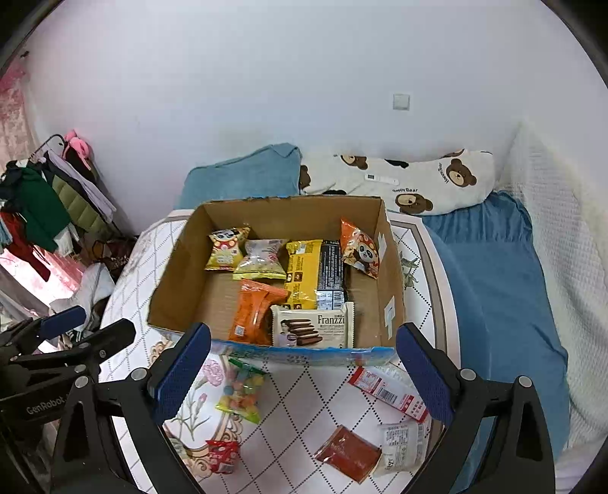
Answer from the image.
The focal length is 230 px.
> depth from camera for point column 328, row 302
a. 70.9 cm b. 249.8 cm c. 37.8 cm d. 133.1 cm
c. 37.8 cm
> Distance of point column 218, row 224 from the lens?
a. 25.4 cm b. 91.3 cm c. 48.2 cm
c. 48.2 cm
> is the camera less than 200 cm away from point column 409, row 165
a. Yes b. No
a. Yes
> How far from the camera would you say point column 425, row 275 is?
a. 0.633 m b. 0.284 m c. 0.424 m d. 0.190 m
c. 0.424 m
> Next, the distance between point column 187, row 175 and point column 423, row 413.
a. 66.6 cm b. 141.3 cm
b. 141.3 cm
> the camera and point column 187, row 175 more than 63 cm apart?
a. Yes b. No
a. Yes
